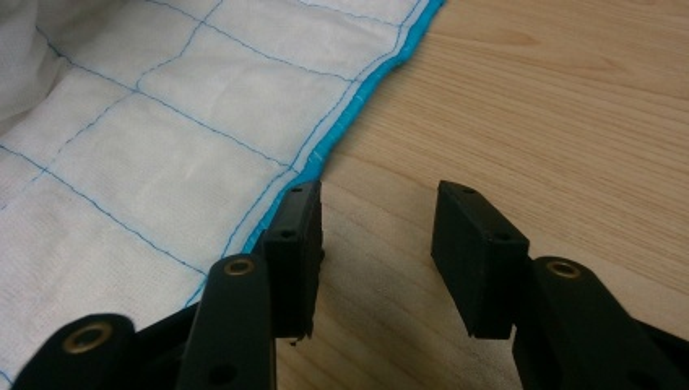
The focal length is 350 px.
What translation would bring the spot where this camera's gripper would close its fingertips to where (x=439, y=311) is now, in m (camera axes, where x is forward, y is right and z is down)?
(-0.010, 0.019, 0.027)

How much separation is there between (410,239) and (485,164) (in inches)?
1.63

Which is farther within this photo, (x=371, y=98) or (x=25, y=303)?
(x=371, y=98)

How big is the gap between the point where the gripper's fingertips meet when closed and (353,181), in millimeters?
18

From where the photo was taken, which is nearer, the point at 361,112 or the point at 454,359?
the point at 454,359

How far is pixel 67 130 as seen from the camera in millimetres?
140

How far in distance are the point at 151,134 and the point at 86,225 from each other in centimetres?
4.1

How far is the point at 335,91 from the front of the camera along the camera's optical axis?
14.8 cm

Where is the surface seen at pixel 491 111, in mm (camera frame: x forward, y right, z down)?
(140, 59, -33)

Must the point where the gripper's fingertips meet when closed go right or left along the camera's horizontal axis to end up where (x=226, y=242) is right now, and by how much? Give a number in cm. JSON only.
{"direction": "left", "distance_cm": 4.7}

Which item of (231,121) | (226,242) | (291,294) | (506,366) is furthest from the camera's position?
(231,121)

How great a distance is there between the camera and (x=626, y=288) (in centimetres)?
10.4

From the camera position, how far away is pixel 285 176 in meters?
0.13

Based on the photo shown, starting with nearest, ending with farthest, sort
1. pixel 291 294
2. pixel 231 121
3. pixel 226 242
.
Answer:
pixel 291 294
pixel 226 242
pixel 231 121

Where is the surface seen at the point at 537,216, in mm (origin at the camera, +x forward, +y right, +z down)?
(116, 64, 7)

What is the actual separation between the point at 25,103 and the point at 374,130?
0.15 m

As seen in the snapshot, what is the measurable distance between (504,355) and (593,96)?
4.41 inches

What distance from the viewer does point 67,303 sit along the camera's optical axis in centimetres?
10.7

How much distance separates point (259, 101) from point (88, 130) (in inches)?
2.68

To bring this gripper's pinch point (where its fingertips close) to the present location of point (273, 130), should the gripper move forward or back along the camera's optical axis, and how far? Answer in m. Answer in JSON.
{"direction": "forward", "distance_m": 0.025}

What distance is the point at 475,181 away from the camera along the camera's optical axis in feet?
0.41

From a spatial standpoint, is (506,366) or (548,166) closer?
(506,366)

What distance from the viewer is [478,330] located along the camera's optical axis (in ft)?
0.24

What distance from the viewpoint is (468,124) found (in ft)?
0.45

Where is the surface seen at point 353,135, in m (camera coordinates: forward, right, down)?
(0.136, 0.004, -0.023)

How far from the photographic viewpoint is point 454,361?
3.76 inches

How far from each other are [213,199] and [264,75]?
0.06 m
